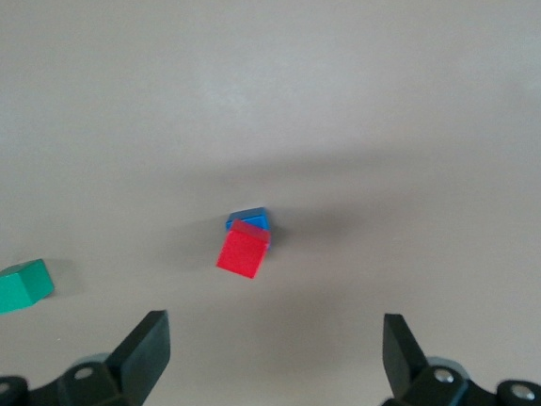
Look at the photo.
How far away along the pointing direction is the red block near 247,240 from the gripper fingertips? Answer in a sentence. Measured along the approach axis, the fingertips are short of the red block near 247,240 by 26.1 cm.
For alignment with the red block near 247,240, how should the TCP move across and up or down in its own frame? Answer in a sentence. The alignment correction needed for the red block near 247,240 in the gripper's own frame is 5.2 cm to the left and 3.2 cm down.
